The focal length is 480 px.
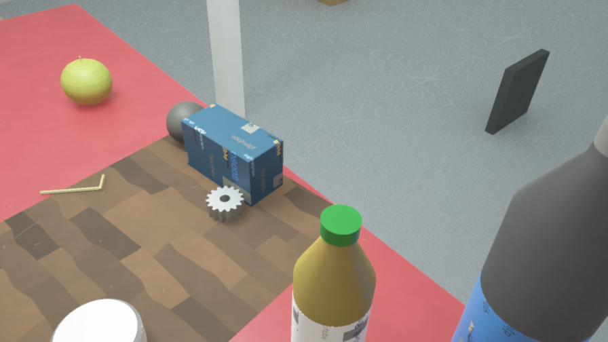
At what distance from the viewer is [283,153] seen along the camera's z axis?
82.42 inches

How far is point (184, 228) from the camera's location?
620 mm

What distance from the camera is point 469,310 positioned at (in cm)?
39.7

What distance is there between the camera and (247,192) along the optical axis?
640 millimetres

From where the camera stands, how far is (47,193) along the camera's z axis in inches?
25.89

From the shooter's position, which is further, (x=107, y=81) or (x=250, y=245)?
(x=107, y=81)

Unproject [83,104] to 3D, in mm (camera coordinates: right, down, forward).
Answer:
(-373, -112, 816)

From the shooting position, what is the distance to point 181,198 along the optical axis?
66.2 cm

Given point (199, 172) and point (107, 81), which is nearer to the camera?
point (199, 172)

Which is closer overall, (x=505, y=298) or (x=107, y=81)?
(x=505, y=298)

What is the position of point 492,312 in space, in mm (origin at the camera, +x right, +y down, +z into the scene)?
(141, 106, 360)

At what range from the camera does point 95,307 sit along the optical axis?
1.598ft

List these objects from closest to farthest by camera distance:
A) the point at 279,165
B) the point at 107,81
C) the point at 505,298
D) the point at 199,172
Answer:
1. the point at 505,298
2. the point at 279,165
3. the point at 199,172
4. the point at 107,81

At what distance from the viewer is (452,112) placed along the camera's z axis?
7.824 ft

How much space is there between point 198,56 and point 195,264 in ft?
7.718

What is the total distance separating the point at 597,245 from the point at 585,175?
1.67 inches

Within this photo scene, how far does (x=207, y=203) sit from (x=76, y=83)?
33.9cm

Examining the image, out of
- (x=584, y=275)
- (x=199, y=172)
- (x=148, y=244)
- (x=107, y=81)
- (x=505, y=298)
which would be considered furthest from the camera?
(x=107, y=81)

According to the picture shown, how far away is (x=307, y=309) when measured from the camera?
1.226ft

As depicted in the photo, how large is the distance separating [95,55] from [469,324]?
34.39 inches

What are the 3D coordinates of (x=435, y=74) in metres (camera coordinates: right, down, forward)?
(0.730, -0.537, 2.682)

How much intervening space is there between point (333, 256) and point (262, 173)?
0.989 ft

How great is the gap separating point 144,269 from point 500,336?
393 mm
